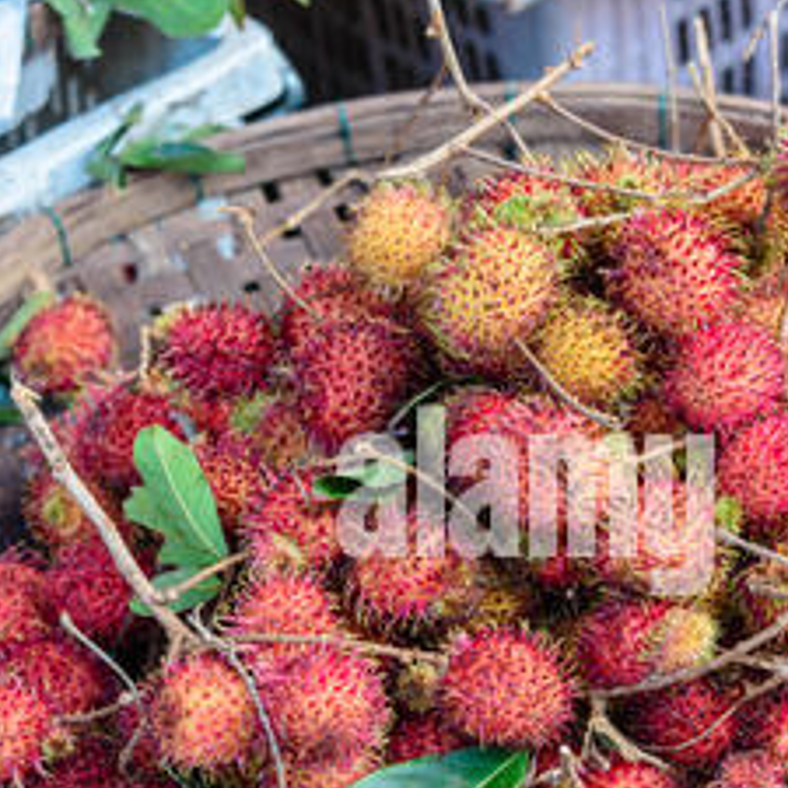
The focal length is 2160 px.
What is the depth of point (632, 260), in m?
0.731
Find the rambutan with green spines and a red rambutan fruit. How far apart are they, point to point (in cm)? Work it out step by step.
Rambutan with green spines: at (492, 299), depth ≈ 71.0 cm
Red rambutan fruit: at (674, 271), depth ≈ 72.2 cm
Offset across the image ≈ 6.2 cm
Depth offset = 72.2 − 71.0 = 1.2 cm
Total distance = √(offset across the image² + depth offset²) = √(6.2² + 1.2²) = 6.3 cm
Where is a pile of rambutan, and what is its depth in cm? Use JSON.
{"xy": [639, 705], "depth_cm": 71.8}
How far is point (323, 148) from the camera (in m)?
0.996
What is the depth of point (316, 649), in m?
0.688
